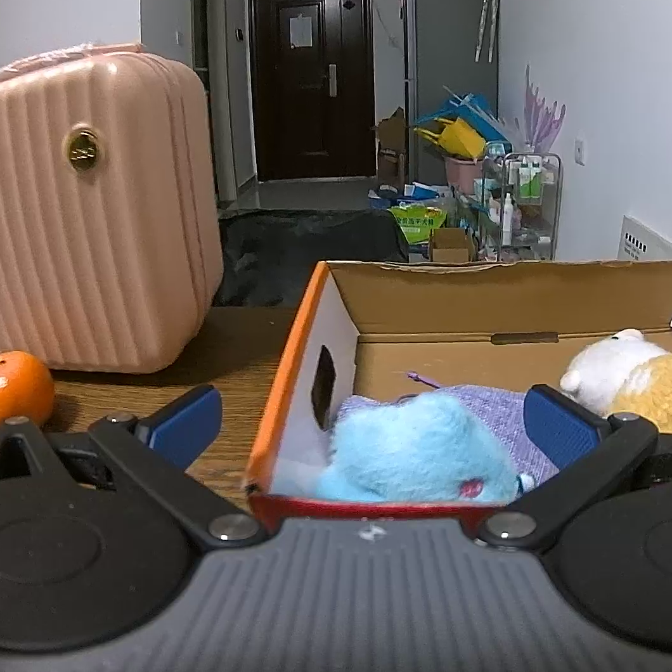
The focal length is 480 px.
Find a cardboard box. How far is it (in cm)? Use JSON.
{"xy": [452, 245], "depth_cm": 203.2}
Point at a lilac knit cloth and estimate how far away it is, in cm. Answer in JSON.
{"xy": [497, 408], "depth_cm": 23.5}
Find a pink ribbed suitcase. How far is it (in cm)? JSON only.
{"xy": [54, 213], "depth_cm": 26.3}
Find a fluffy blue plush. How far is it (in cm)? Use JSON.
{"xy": [420, 448], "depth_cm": 16.8}
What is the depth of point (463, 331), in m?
0.378
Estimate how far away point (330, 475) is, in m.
0.180
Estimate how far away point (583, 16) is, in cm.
143.1
